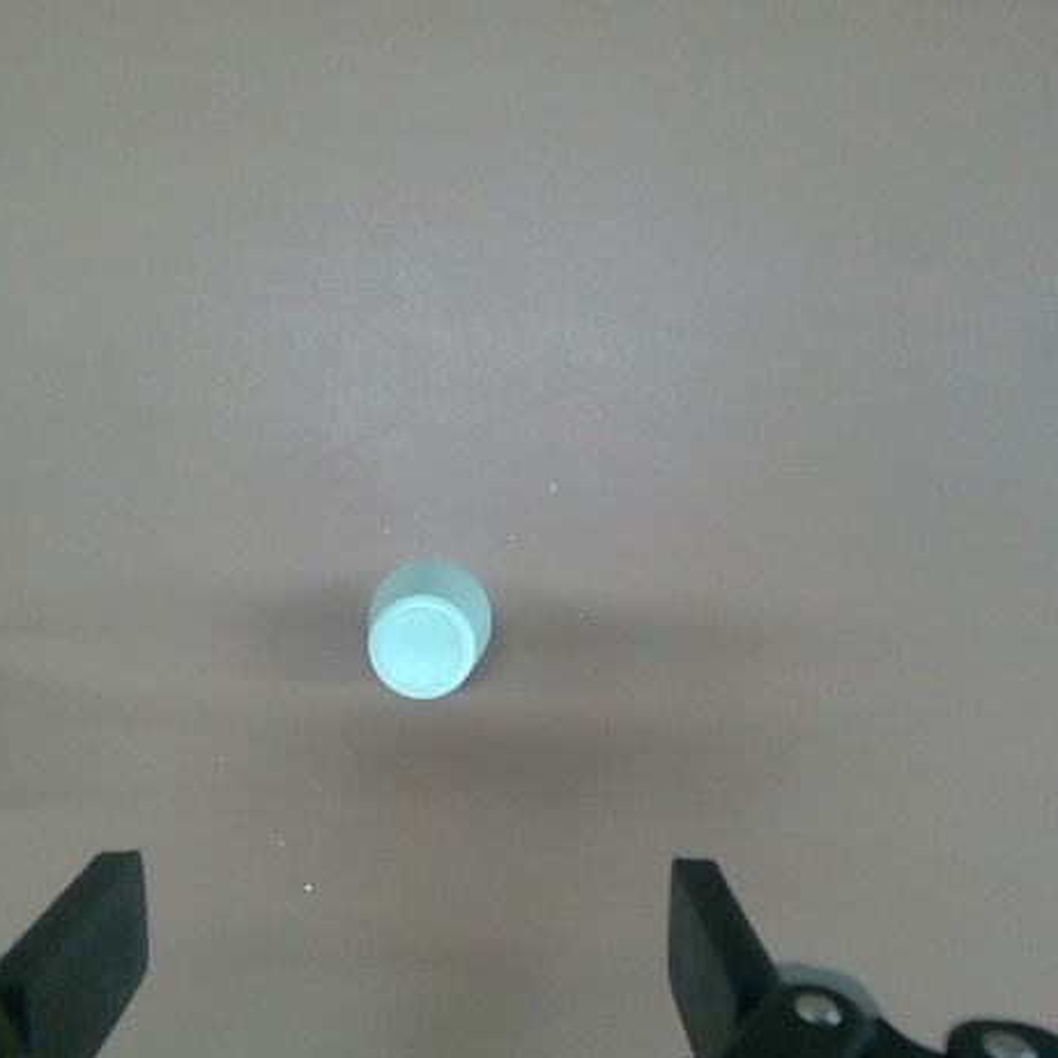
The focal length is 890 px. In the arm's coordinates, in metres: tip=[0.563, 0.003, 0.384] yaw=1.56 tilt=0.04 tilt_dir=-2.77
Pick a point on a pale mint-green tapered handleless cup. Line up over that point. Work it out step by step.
Pale mint-green tapered handleless cup: pixel (431, 622)
Going straight down, the gripper lands at: (458, 624)
Offset right in the image: about -0.014 m
Offset up in the image: about 0.002 m
Image right, in the arm's axes = (cos(yaw), sin(yaw)) = (cos(1.56), sin(1.56)) = (0.011, 1.000)
Image up, in the arm's axes = (-sin(yaw), cos(yaw)) = (-1.000, 0.011)
Move = offset right * image right + offset up * image up = -0.014 * (0.011, 1.000) + 0.002 * (-1.000, 0.011) = (-0.002, -0.014) m
Goal = tip + move = (0.563, 0.003) + (-0.002, -0.014) = (0.561, -0.011) m
Length of the move = sqrt((-0.002)^2 + (-0.014)^2) = 0.014 m
Lined up to begin with (within 0.02 m)? 0.014 < 0.02, so yes
